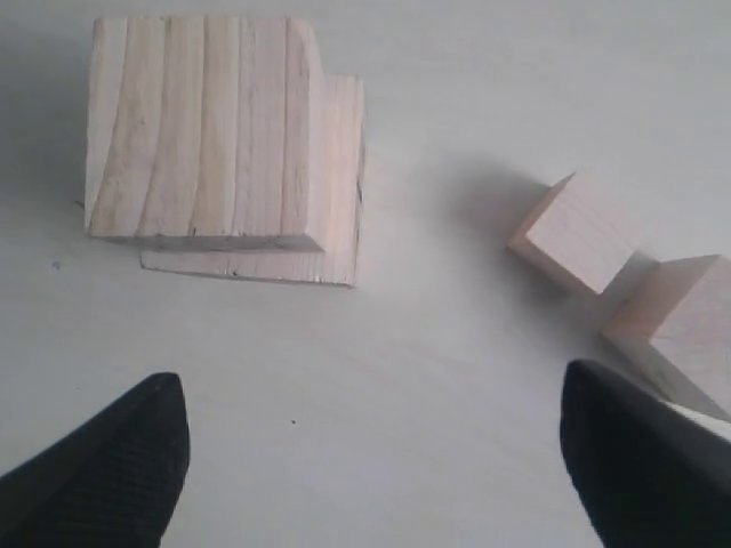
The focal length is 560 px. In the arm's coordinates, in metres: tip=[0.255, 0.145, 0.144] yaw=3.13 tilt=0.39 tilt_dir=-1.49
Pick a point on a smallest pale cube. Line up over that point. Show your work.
Smallest pale cube: at (577, 236)
Going straight down, the gripper lands at: (371, 327)
Offset right in the picture ≈ 0.087 m
Offset up in the picture ≈ 0.046 m
Picture right, in the arm's axes = (cos(yaw), sin(yaw)) = (cos(3.13), sin(3.13)) = (-1.000, 0.012)
Picture up, in the arm's axes = (-sin(yaw), cos(yaw)) = (-0.012, -1.000)
Move = offset right × picture right + offset up × picture up = 0.087 × (-1.000, 0.012) + 0.046 × (-0.012, -1.000) = (-0.088, -0.045) m
Target = tip + move = (0.255, 0.145) + (-0.088, -0.045) = (0.167, 0.100) m
Length of the move = √((-0.088)² + (-0.045)²) = 0.099 m
Lined up before the move (within 0.02 m)? 0.099 ≥ 0.02, so no
